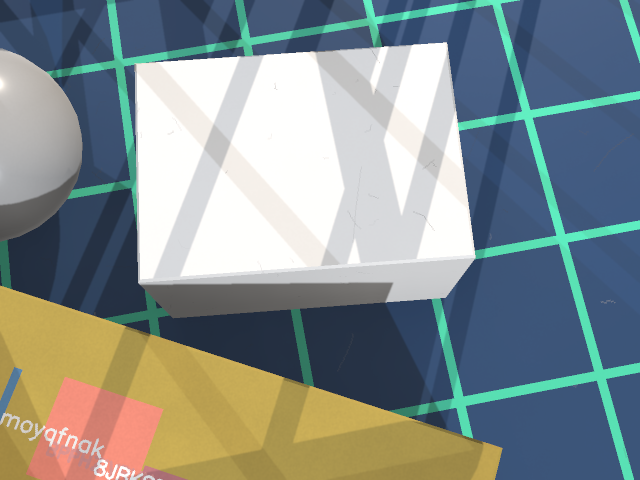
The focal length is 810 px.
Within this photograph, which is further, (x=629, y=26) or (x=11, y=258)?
(x=629, y=26)

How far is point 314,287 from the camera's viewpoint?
0.854ft

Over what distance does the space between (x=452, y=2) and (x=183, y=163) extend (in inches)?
5.76

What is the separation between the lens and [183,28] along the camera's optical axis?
32.5cm

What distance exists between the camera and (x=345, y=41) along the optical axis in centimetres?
32.3

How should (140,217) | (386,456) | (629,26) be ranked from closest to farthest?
1. (386,456)
2. (140,217)
3. (629,26)

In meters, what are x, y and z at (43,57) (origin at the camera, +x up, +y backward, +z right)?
(0.073, -0.321, -0.110)

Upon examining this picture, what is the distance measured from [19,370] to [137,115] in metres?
0.084

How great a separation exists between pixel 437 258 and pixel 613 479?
110mm

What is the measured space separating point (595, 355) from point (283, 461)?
13.4 centimetres

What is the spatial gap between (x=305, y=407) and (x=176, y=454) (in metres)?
0.036

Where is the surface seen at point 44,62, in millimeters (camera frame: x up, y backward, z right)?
(71, -321, -109)

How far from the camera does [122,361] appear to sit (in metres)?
0.220

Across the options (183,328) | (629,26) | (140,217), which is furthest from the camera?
(629,26)

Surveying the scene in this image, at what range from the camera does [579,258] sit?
11.78 inches

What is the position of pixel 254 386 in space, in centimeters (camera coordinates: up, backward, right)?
(-4.0, -21.8, -1.8)

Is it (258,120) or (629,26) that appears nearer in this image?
(258,120)

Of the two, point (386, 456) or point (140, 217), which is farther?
point (140, 217)

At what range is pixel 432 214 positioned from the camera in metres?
0.241

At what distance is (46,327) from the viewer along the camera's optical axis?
0.223 metres

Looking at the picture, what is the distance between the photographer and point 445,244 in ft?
0.781

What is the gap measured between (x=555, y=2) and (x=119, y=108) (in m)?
0.180

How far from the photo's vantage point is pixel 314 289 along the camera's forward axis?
0.263 metres
